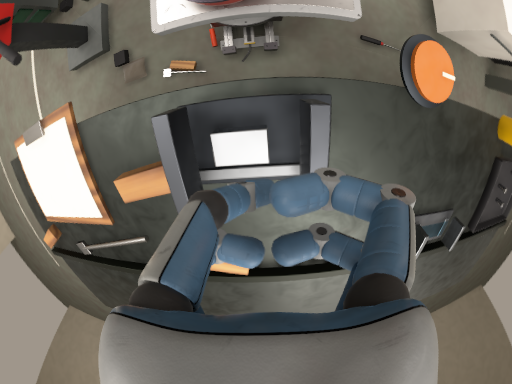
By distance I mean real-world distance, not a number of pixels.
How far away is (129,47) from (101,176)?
109.9 centimetres

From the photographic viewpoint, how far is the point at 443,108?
9.40 inches

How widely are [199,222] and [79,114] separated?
5.793 ft

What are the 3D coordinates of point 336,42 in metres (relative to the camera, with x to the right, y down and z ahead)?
(0.451, -0.837, 0.833)

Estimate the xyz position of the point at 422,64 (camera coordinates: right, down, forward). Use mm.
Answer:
(259, -199, 187)

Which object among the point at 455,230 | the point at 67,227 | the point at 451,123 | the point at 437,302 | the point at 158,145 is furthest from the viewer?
the point at 437,302

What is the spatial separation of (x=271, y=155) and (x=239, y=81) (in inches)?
4.68

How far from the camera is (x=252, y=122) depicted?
26.4 centimetres

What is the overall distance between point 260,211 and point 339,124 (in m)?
0.206

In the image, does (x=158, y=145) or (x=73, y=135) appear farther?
(x=73, y=135)

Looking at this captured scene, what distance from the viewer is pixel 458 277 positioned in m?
0.583

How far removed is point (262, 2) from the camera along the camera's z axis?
8.08 inches

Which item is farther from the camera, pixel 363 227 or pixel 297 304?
pixel 297 304

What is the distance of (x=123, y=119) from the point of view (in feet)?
0.911

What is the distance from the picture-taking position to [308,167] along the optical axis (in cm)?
21.2

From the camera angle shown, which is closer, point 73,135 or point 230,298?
point 73,135

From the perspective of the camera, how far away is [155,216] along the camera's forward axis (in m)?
0.384

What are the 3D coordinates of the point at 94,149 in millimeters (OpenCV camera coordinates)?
(-327, -86, 305)

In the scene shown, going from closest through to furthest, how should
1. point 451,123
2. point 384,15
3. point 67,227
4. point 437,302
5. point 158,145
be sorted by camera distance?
point 158,145
point 451,123
point 67,227
point 384,15
point 437,302

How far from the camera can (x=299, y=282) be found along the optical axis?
489 mm

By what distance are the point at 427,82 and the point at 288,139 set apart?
0.855 feet

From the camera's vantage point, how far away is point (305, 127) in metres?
0.208

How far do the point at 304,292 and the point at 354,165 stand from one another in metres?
0.395
